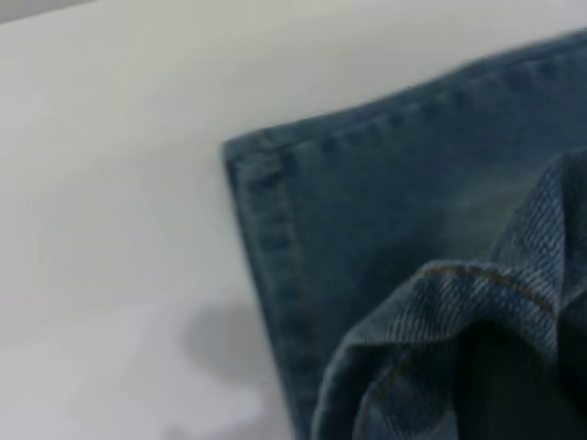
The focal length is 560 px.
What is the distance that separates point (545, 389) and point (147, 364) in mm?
196

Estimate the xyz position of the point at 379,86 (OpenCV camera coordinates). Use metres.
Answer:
(0.042, -0.073, 0.295)

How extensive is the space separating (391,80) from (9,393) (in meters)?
0.23

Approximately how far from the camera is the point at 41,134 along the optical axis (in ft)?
0.91

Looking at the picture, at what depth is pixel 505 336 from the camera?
0.11m

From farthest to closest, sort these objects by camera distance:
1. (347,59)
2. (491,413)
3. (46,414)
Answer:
(347,59) > (46,414) > (491,413)

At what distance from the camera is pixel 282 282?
0.846ft

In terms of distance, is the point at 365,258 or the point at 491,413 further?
the point at 365,258

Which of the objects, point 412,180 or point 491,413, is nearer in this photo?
point 491,413

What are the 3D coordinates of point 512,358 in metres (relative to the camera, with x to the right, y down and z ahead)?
(0.039, 0.024, 0.104)

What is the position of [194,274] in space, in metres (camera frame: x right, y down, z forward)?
(-0.049, 0.023, 0.265)

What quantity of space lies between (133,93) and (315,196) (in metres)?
0.11

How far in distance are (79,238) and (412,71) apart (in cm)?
18.8

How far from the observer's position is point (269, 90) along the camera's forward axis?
0.29 metres

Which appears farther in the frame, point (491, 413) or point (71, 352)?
point (71, 352)

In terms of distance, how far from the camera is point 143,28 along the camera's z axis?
29.6cm

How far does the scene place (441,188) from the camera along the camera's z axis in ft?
0.88

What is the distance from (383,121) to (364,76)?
3.5cm

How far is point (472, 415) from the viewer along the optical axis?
112 mm

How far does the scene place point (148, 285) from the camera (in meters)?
0.26

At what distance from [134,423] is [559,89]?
259mm

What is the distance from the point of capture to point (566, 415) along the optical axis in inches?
3.44

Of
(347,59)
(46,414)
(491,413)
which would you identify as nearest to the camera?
(491,413)
